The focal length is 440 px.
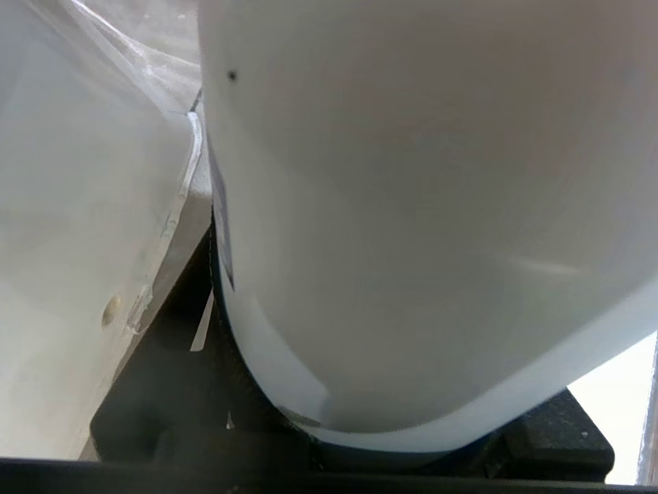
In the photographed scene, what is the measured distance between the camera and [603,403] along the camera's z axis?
0.908 ft

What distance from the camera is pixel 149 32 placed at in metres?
0.309

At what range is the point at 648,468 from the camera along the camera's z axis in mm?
269

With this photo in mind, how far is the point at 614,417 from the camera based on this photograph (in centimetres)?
27.5

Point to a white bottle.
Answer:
(435, 205)

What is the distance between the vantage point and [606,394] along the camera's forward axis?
0.279 metres

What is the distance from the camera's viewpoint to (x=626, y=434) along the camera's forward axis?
273 mm
